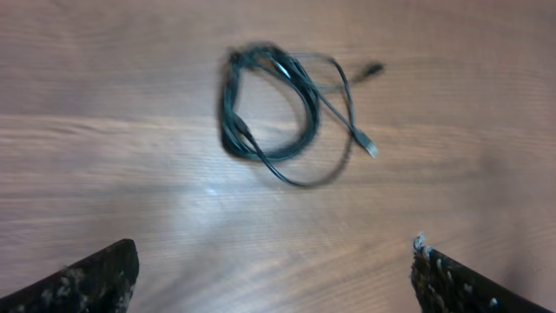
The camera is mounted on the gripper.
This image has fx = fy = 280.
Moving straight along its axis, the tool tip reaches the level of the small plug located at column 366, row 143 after 28.5 cm.
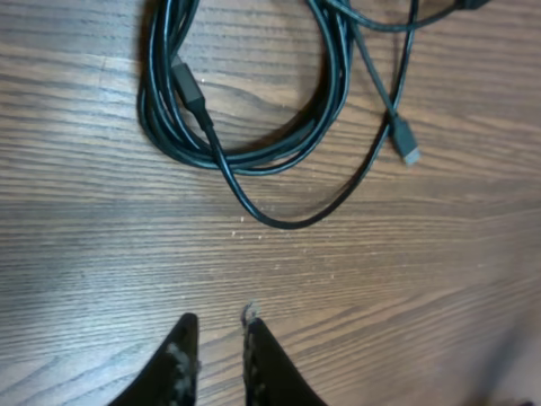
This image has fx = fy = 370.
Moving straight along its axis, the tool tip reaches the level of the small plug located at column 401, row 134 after 18.9 cm.
